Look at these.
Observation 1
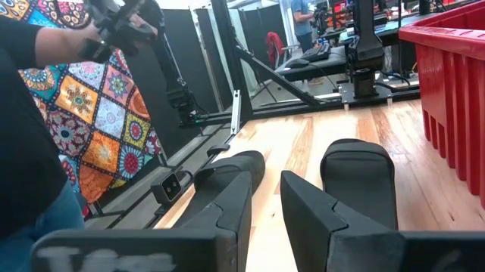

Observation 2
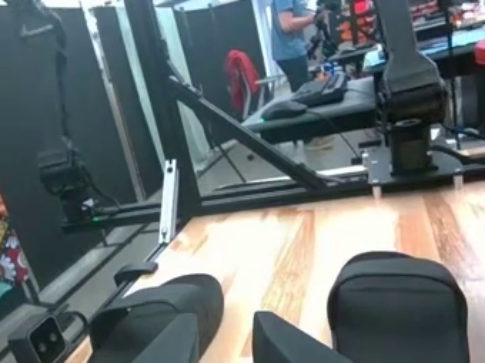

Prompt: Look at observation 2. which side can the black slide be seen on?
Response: Right.

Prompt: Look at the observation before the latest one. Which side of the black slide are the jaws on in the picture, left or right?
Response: Left.

